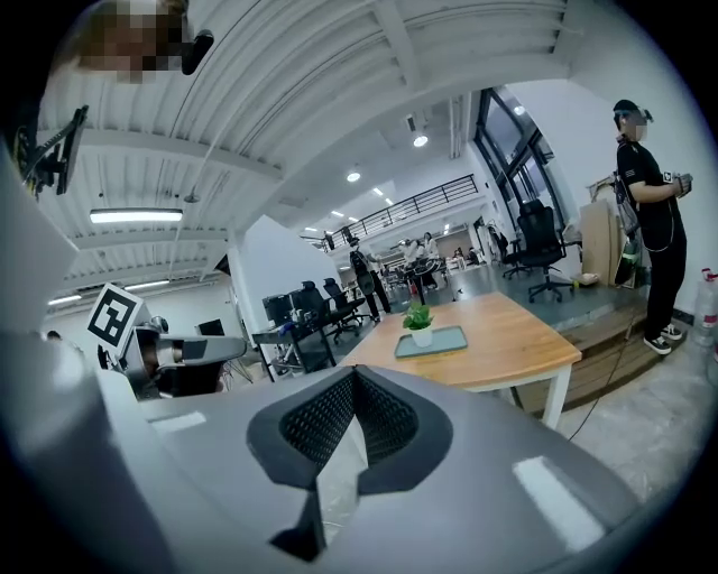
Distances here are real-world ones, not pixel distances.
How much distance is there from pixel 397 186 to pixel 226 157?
22.819 ft

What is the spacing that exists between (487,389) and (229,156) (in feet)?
8.525

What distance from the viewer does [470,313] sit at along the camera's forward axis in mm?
956

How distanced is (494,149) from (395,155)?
3.608 meters

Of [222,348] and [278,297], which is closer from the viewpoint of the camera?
[222,348]

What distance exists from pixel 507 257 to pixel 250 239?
538.4 cm

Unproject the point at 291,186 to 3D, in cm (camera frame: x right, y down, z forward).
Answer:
(-92.3, -131.8, 201.0)

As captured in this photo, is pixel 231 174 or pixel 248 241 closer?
pixel 231 174

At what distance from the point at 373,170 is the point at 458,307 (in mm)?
7061

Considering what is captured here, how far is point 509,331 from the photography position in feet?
1.927

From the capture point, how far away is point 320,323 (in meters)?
2.101

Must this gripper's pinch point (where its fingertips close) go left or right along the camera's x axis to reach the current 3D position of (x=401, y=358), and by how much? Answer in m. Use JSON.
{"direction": "right", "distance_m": 0.203}

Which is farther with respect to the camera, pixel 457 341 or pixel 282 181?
pixel 282 181

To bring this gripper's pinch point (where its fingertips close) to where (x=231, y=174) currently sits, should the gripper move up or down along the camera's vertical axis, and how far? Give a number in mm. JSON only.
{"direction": "up", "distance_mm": 1432}

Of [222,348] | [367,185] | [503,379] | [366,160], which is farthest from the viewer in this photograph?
[367,185]

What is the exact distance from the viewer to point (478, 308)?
0.969m

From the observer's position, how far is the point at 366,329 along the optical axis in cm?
301.0

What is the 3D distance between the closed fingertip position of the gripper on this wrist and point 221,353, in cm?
15.9

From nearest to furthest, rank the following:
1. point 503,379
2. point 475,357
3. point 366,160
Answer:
1. point 503,379
2. point 475,357
3. point 366,160

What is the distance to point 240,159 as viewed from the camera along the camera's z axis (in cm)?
138.9

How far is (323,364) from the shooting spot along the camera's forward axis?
2.024 meters

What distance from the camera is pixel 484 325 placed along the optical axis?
0.740 metres

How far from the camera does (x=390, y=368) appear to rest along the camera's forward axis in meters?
0.696

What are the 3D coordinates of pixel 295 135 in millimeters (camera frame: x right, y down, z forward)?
(-704, -1645, 1439)

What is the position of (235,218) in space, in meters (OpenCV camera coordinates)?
(-2.213, -1.177, 2.501)

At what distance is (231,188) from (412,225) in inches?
246.73

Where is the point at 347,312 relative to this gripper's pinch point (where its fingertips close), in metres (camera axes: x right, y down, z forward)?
(-0.201, 0.422, 2.719)
